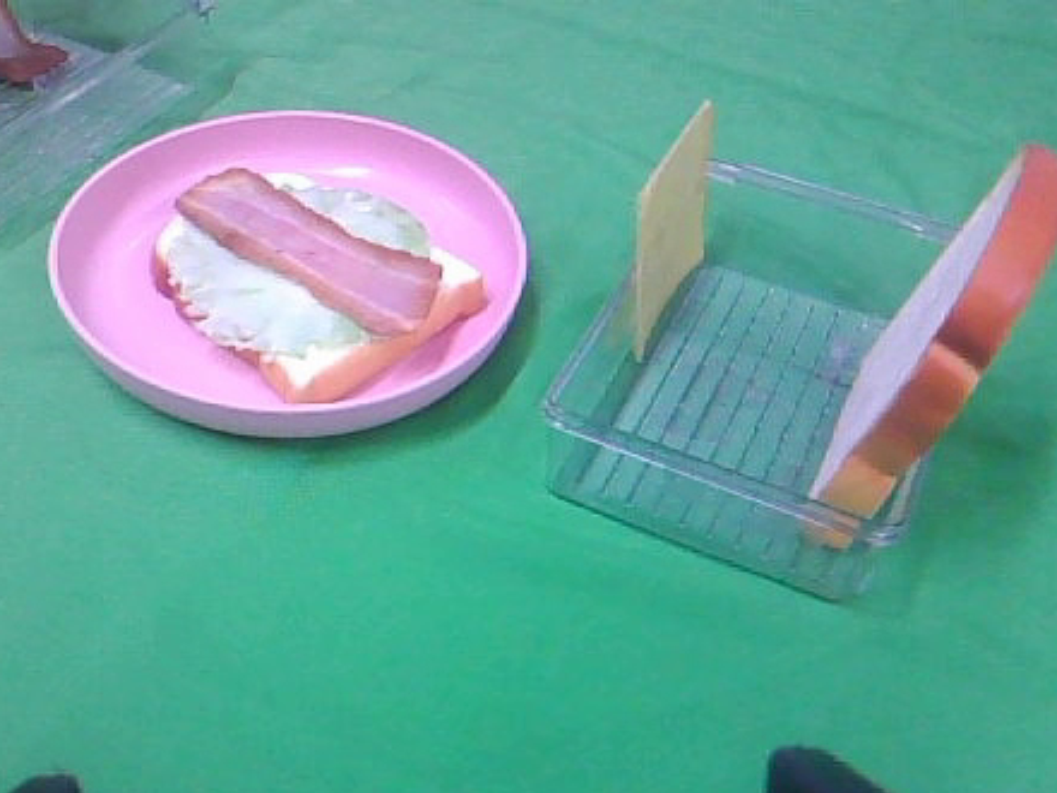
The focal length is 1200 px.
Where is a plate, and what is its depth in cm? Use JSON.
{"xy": [130, 330], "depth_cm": 51.4}
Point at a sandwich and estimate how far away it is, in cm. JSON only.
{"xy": [311, 277], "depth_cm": 50.2}
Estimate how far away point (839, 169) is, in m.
0.63
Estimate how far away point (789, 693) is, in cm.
41.3
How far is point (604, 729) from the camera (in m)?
0.40
